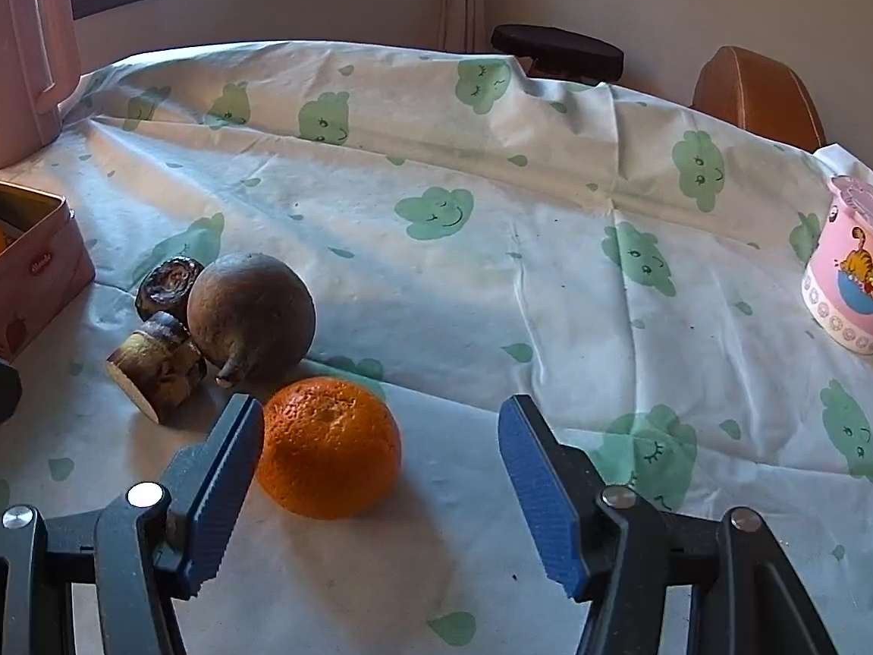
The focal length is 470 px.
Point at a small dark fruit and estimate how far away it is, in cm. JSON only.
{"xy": [249, 303], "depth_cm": 15.4}
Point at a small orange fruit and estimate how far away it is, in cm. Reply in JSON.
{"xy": [333, 448], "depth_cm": 12.2}
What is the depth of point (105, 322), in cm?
19.9
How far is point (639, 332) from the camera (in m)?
0.193
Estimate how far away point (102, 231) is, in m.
0.259
